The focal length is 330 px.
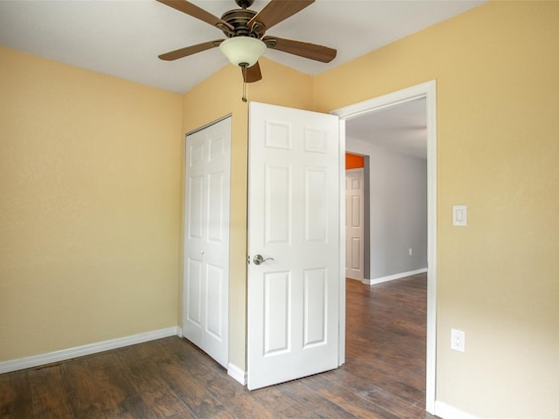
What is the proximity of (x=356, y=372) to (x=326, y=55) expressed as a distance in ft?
7.76

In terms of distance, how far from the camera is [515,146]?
5.97 ft

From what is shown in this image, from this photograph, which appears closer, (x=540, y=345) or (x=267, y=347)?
(x=540, y=345)

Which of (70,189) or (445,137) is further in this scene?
(70,189)

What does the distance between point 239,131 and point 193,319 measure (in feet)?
6.05

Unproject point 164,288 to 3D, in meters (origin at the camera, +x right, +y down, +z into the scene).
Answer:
(-1.18, 0.81, 3.39)

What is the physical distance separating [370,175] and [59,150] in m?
4.69

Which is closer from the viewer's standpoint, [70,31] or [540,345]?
[540,345]

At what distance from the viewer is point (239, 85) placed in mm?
2591

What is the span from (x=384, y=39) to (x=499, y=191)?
1.30 m

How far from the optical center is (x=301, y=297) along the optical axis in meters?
2.54

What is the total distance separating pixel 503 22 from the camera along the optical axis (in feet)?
6.10

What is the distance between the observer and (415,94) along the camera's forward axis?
2.24m

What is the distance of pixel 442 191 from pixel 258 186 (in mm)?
1227

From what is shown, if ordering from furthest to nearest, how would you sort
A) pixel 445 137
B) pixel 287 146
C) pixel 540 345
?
1. pixel 287 146
2. pixel 445 137
3. pixel 540 345

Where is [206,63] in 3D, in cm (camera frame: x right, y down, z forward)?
(-61, -121, 274)

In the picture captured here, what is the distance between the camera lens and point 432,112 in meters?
2.15

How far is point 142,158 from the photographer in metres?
3.25

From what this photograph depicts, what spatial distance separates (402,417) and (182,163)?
2.89 metres

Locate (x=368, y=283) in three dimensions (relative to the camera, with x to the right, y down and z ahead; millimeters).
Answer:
(1567, 1309, 5840)

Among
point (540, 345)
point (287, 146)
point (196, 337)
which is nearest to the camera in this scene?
point (540, 345)

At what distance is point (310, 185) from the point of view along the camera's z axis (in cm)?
260

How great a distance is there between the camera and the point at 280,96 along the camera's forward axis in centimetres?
273
